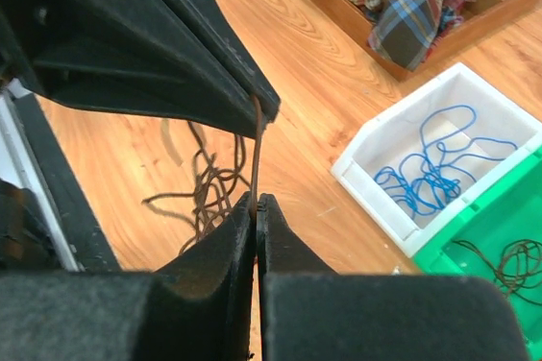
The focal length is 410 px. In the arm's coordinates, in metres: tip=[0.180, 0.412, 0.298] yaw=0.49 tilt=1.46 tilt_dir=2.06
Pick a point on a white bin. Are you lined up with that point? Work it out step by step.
White bin: at (388, 137)
Where the gripper would land, going straight down: (282, 339)
Offset right in the picture ≈ 0.120 m
Offset up in the picture ≈ 0.198 m
Picture right, in the arm's axes = (cos(yaw), sin(yaw)) = (cos(0.49), sin(0.49)) = (0.882, 0.471)
Picture up, in the arm's axes = (-sin(yaw), cos(yaw)) = (-0.471, 0.882)
Move = offset right × picture right + offset up × picture up = 0.120 × (0.882, 0.471) + 0.198 × (-0.471, 0.882) = (0.013, 0.231) m
Target = tip + move = (0.180, 0.412) + (0.013, 0.231) = (0.193, 0.643) m
Length of the move = √(0.013² + 0.231²) = 0.231 m
Lined up (within 0.02 m)? 0.231 ≥ 0.02, so no
